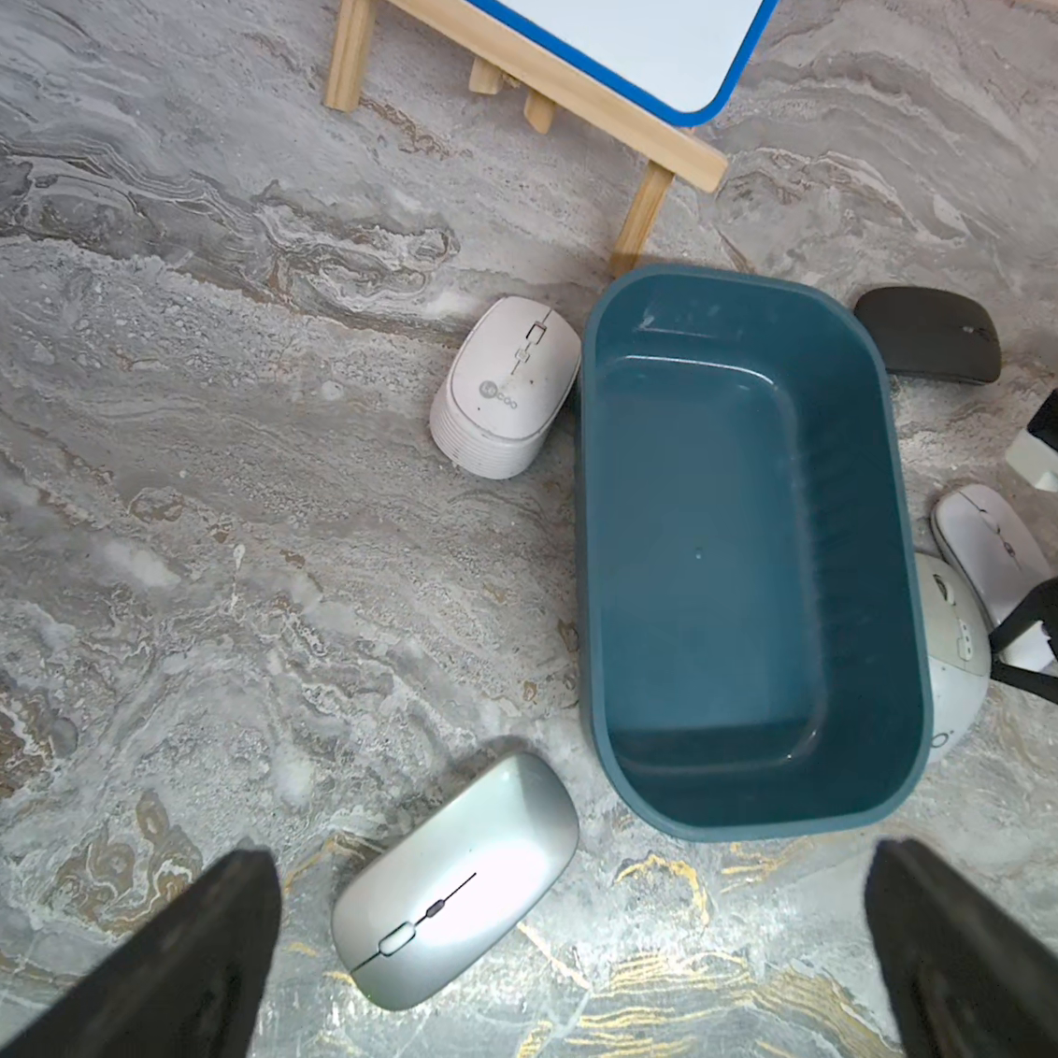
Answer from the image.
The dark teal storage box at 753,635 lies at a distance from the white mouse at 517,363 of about 7.2 inches.
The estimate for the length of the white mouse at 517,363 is 3.6 inches.
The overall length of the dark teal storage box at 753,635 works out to 9.5 inches.
